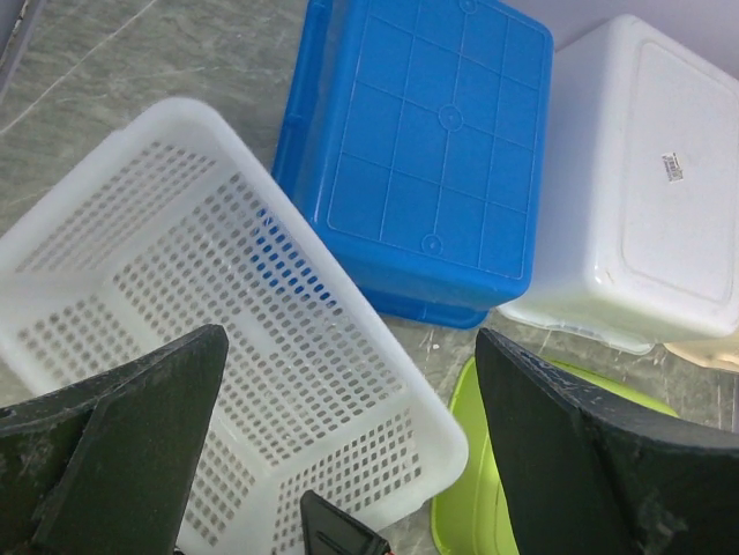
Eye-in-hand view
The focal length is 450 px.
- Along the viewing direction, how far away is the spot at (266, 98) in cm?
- 52.7 centimetres
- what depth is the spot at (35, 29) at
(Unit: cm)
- 45.1 centimetres
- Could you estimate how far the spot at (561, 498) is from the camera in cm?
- 9.0 centimetres
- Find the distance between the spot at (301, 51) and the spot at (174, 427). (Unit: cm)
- 52.7 centimetres
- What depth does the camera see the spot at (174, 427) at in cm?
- 10.3 centimetres
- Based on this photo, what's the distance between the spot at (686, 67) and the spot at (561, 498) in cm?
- 70.3 centimetres
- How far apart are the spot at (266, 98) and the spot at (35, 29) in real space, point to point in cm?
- 23.2 centimetres
